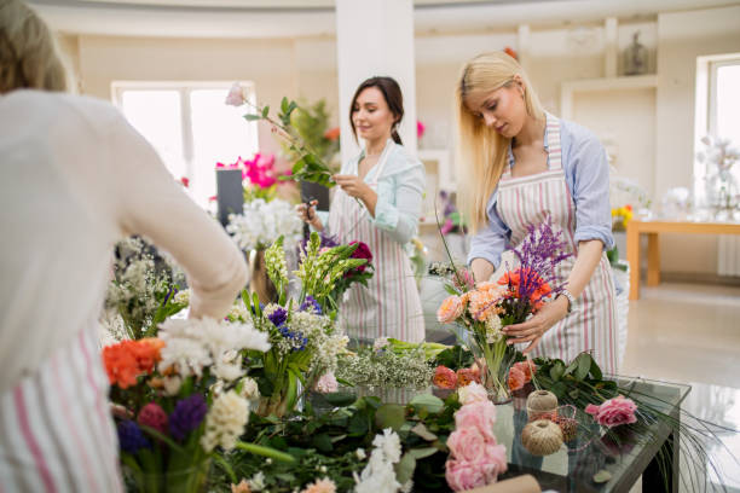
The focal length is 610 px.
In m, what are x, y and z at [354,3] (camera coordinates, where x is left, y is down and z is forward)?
(0.08, -1.36, 3.41)

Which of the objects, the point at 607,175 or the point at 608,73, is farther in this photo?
the point at 608,73

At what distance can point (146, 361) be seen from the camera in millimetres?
860

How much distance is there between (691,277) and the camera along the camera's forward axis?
23.6 feet

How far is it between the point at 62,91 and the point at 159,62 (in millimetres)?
7755

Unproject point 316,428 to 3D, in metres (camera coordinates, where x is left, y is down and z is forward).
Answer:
(0.10, 0.35, 1.18)

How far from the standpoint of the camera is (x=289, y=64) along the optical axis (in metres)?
8.20

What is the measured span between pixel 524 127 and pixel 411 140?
1748 millimetres

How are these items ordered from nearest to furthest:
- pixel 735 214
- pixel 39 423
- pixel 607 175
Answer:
pixel 39 423, pixel 607 175, pixel 735 214

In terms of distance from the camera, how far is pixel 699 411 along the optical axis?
10.8 feet

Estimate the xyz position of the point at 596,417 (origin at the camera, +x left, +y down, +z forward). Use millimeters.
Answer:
(-474, 358, 1276)

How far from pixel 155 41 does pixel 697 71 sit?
21.4 ft

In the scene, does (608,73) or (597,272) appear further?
(608,73)

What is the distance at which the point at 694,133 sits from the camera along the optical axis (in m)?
6.88

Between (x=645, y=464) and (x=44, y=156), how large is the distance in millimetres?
1167

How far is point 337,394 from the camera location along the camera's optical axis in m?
1.32

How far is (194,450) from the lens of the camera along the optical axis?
841mm

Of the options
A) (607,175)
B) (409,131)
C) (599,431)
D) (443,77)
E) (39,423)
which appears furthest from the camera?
(443,77)

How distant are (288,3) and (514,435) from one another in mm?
6134

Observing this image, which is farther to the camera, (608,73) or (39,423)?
(608,73)

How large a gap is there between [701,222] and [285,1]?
187 inches

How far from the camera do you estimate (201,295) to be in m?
0.92

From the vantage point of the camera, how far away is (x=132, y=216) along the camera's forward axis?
0.77 m
